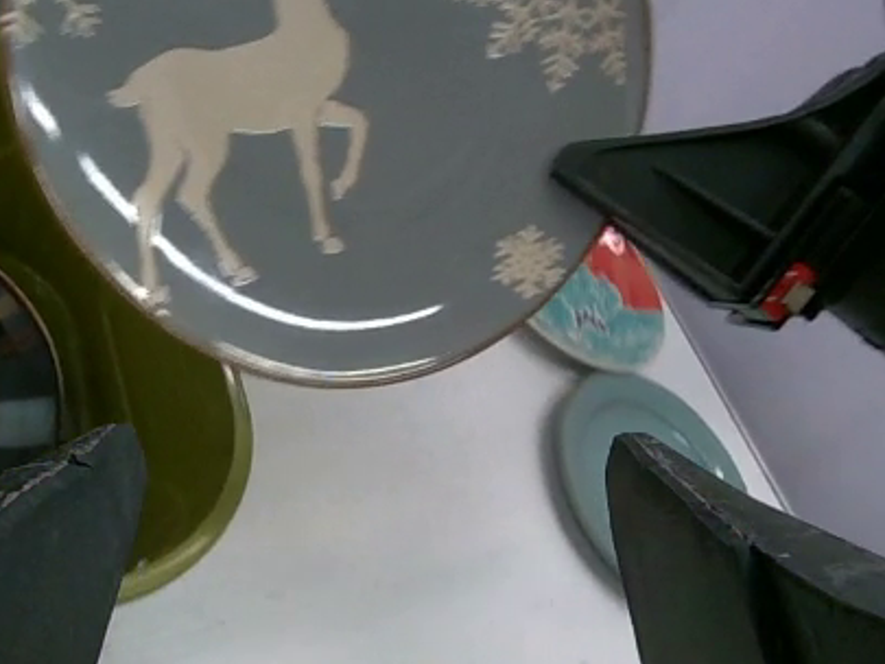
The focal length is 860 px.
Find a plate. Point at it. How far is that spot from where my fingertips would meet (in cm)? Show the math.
Where the fingertips would meet: at (370, 450), depth ≈ 14.9 cm
Plate: at (309, 51), depth ≈ 27.9 cm
Ahead = object depth - fingertip depth = 27.9 - 14.9 = 13.0 cm
Right of the fingertips ≈ -2.5 cm
Down from the fingertips ≈ -11.5 cm
Straight-line distance = √(ahead² + right² + down²) = √(13.0² + (-2.5)² + (-11.5)²) = 17.5 cm
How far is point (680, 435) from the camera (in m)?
0.78
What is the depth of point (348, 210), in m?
0.29
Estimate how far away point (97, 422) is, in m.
0.46
